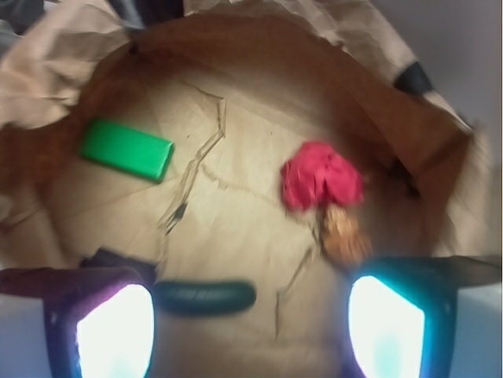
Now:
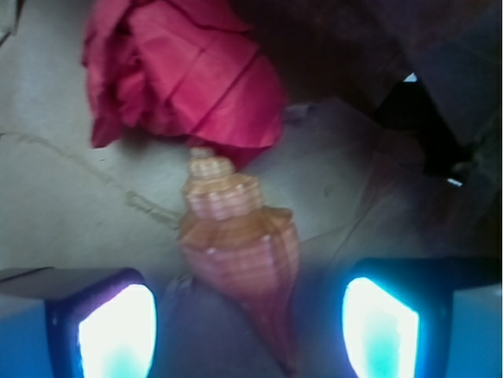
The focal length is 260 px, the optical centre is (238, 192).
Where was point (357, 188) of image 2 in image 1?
[383, 205]
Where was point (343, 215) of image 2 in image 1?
[378, 217]
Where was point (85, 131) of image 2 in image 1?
[265, 184]
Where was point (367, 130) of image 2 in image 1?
[385, 180]
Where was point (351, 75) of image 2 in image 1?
[377, 155]
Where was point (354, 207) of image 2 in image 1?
[383, 213]
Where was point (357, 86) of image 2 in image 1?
[380, 160]
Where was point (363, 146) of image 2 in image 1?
[384, 187]
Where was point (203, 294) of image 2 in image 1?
[320, 255]
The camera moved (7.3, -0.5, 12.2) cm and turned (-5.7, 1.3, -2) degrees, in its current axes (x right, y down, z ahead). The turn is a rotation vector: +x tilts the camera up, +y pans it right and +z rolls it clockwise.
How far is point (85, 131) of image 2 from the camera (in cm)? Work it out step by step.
Same point in image 1: (265, 184)
Lens distortion: too large to triangulate
Depth by eye ~ 9.0 cm
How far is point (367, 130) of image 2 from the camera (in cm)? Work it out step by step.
Same point in image 1: (385, 180)
Lens distortion: small
Corrected for the turn = (385, 180) rotated by (5.7, -1.3, 2) degrees = (379, 159)
Parallax in y = 159 - 130 = 29 px
Pixels from centre = 159 - 192 = -33 px
Depth = (focal length * move down - pixels from centre * move ahead) / parallax = (260 * (-0.5) - (-33) * 12.2) / 29 = (-130 - (-402.6)) / 29 = 272.6 / 29 = 9.4 cm
